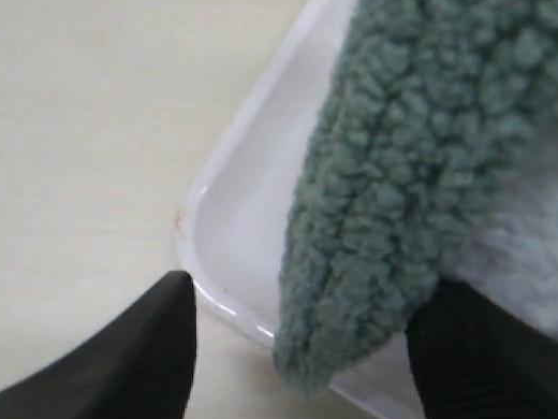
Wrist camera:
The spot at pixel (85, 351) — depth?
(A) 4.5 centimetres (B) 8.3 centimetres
(B)

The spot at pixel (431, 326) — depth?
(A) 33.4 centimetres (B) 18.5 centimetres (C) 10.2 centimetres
(C)

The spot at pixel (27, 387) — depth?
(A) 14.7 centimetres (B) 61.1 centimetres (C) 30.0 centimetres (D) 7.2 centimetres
(D)

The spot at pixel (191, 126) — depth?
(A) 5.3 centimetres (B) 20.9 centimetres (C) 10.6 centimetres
(B)

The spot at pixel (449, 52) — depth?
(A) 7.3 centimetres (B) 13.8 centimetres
(A)

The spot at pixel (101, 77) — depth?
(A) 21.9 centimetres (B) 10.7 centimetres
(A)

